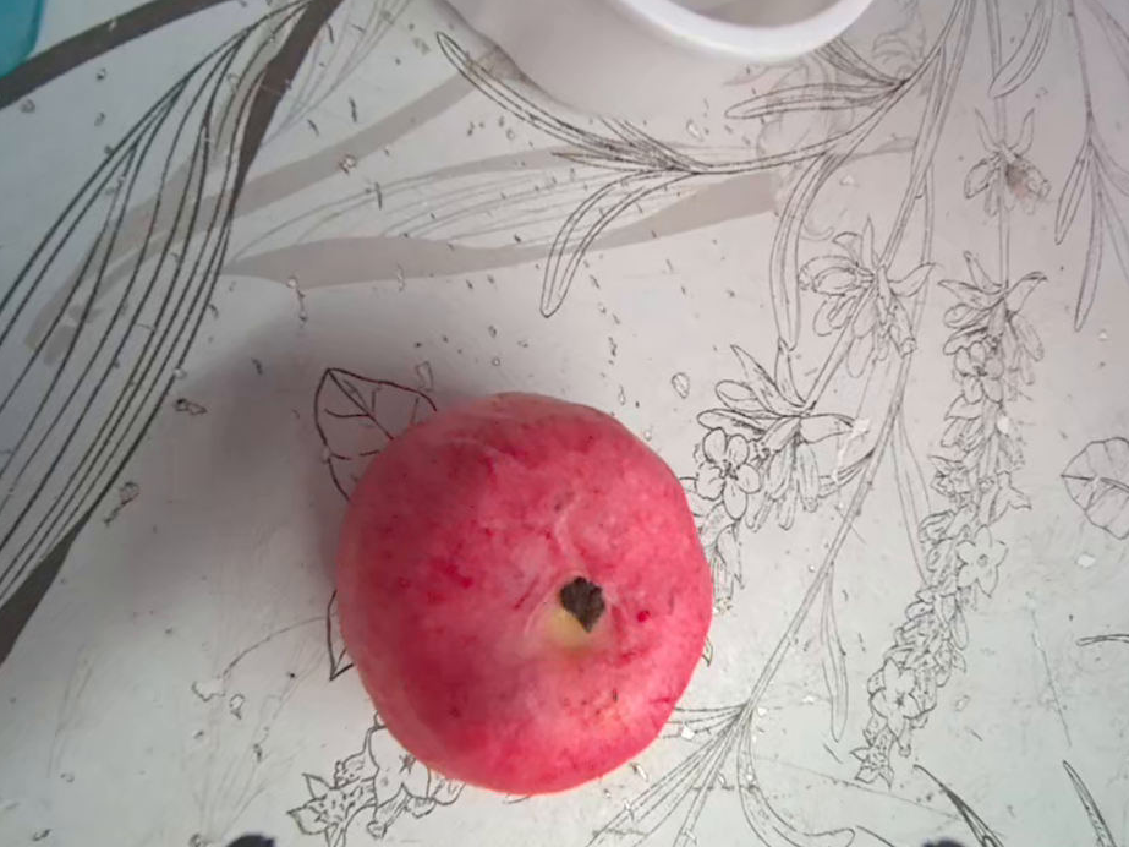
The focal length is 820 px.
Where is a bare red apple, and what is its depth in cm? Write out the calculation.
Location: (522, 591)
Opposite edges: (441, 412), (609, 772)
Apparent span = sqrt((609 - 441)^2 + (772 - 412)^2) = 397 px
Physical span: about 6.6 cm
Distance from the camera = focal length * physical span / apparent span = 820 * 6.6 / 397 = 13.6 cm
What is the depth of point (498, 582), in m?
0.134
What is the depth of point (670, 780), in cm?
21.6
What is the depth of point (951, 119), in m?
0.275
